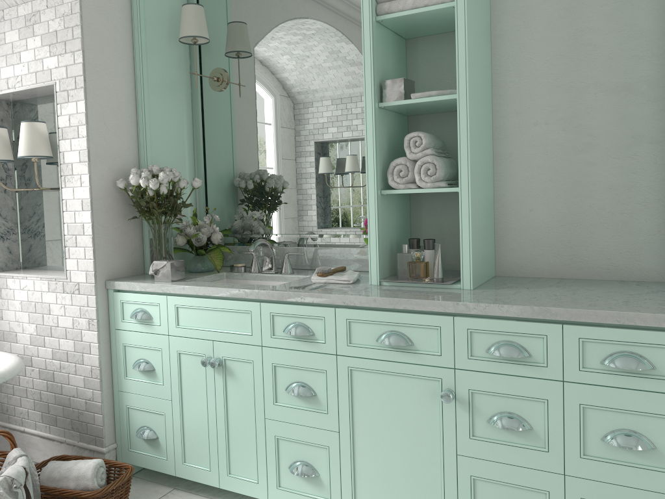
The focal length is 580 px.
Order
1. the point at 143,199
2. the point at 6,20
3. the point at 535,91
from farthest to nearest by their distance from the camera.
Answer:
the point at 6,20 → the point at 143,199 → the point at 535,91

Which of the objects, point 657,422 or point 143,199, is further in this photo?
point 143,199

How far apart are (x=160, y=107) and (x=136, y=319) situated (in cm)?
130

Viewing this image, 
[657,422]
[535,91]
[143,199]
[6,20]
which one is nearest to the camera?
[657,422]

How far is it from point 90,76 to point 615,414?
9.77ft

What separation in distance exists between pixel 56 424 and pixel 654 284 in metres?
3.30

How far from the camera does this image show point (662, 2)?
98.6 inches

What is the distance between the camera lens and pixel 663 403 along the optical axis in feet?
6.43

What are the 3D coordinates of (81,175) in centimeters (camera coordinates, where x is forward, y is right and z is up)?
(317, -138, 27)

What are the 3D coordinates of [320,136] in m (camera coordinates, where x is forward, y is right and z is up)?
(3.35, -0.07, 0.51)

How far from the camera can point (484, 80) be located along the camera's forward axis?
2.73m

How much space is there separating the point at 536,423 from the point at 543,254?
92 cm

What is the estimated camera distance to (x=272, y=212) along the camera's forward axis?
139 inches

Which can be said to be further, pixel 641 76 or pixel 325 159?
pixel 325 159

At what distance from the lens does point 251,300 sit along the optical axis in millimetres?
2812

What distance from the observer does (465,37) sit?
2.48 m

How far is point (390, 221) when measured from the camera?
9.43ft

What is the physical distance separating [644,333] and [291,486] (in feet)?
5.58

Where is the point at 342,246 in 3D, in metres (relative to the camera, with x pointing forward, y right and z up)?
(3.31, 0.06, -0.12)

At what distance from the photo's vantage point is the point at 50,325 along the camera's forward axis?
133 inches

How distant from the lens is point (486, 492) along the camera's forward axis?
2.28m

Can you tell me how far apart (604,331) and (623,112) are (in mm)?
1110
